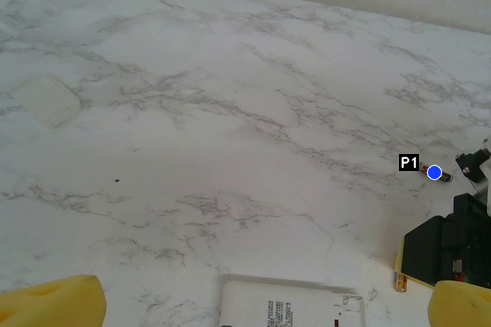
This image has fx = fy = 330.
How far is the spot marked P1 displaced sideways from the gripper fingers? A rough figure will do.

My estimate is 195mm to the right.

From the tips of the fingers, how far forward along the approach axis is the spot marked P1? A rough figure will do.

Roughly 282mm.

